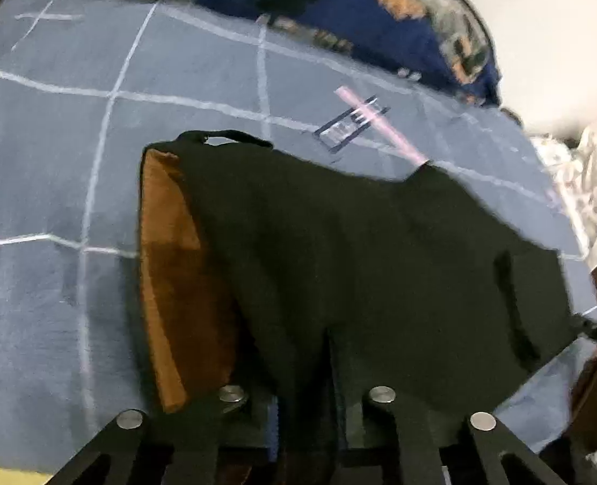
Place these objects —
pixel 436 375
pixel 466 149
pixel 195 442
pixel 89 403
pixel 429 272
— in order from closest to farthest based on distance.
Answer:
pixel 195 442, pixel 89 403, pixel 436 375, pixel 429 272, pixel 466 149

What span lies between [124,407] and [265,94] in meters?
0.261

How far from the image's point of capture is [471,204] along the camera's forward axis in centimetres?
33.0

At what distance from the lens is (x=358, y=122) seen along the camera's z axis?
0.319m

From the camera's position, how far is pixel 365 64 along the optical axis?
39.7 cm

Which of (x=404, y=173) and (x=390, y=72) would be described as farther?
(x=390, y=72)

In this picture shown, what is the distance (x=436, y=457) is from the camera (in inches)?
2.09

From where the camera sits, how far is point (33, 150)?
15.1 cm

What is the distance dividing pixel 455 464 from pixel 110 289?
160 mm

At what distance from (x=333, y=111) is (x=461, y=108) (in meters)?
0.343

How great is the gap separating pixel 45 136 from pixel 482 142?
59.3 cm

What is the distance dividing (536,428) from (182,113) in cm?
43.8

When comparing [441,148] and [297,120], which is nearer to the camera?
[297,120]

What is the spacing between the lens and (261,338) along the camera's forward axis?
10.4 cm

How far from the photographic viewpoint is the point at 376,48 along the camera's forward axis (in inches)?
14.90

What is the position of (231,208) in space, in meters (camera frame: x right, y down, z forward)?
(-0.027, -0.013, 0.129)

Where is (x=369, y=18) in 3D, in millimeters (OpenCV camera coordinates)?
(89, -285, 344)

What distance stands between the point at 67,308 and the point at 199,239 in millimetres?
79

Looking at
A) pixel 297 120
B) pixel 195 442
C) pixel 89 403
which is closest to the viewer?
pixel 195 442

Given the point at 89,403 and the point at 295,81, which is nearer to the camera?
the point at 89,403

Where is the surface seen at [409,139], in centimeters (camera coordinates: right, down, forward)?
(12.8, -12.0, 35.6)

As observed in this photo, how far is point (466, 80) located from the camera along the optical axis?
1.571 feet

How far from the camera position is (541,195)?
1.876 feet
